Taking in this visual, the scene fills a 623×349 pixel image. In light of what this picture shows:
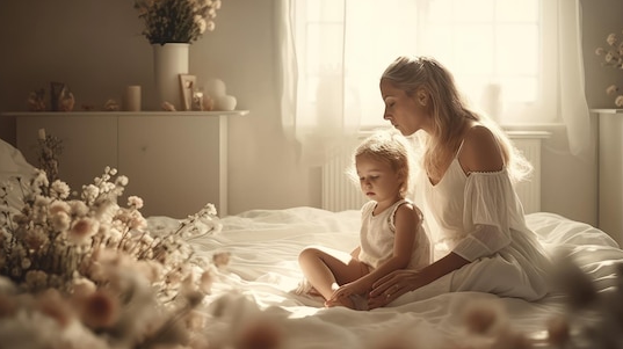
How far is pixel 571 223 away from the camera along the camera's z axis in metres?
3.06

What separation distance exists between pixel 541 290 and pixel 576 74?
249 centimetres

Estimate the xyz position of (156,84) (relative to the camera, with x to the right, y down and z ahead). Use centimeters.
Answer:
(-81, -47, 430)

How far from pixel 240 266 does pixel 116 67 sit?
2440mm

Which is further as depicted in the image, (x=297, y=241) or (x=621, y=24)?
(x=621, y=24)

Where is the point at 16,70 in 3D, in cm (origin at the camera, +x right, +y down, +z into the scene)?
(-167, -59, 468)

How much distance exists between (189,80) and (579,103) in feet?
6.76

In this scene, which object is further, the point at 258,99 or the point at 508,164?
the point at 258,99

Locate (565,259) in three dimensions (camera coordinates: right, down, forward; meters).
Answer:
(0.17, 0.06, 0.55)

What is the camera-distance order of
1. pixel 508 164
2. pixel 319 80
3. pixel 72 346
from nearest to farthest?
pixel 72 346 < pixel 508 164 < pixel 319 80

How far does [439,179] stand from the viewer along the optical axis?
8.40ft

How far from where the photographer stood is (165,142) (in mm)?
4209

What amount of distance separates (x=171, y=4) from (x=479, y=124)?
230 centimetres

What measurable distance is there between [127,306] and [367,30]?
3598 mm

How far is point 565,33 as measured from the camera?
4.41 meters

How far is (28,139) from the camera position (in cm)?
425

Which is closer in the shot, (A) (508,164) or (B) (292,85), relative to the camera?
(A) (508,164)

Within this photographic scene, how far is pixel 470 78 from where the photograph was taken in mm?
4470

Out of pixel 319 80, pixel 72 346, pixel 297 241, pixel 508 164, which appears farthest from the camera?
pixel 319 80

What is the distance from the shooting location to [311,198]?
185 inches

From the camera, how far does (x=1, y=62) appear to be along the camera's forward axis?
15.4 feet

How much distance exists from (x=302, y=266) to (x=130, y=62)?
2.65m

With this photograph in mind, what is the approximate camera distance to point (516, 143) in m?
4.49
